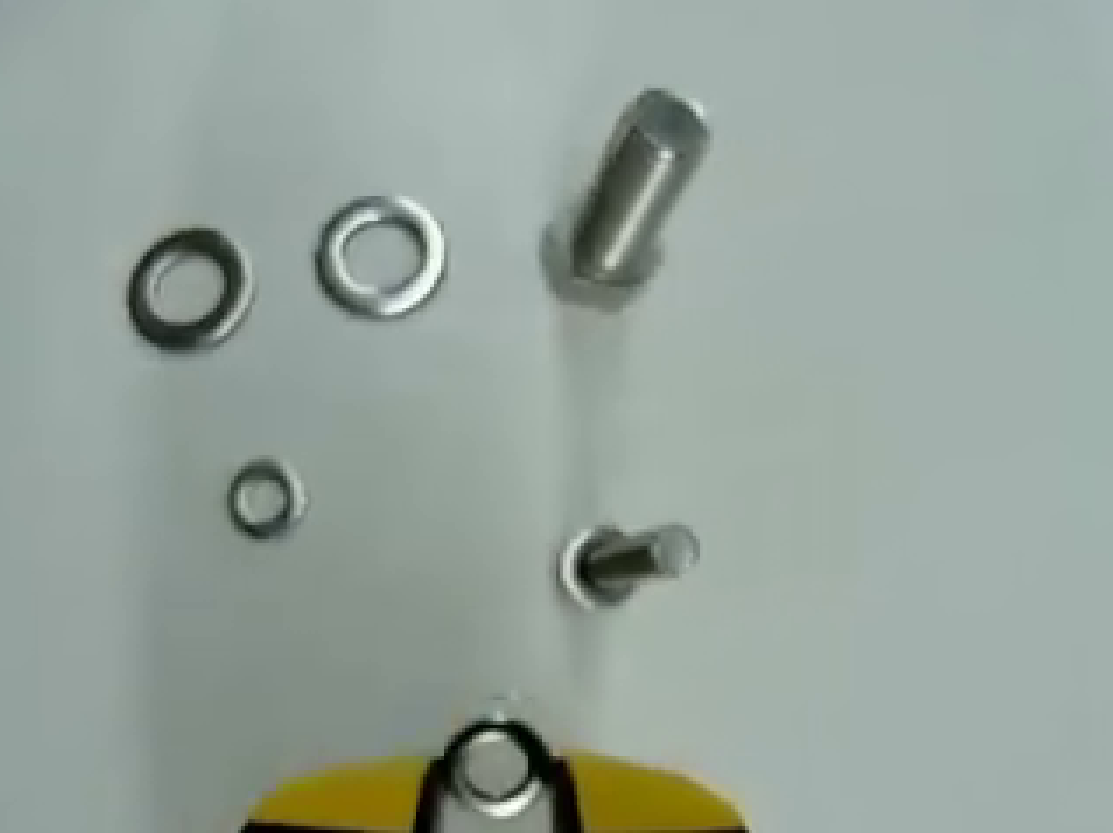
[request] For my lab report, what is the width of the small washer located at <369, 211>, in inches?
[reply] 1.4
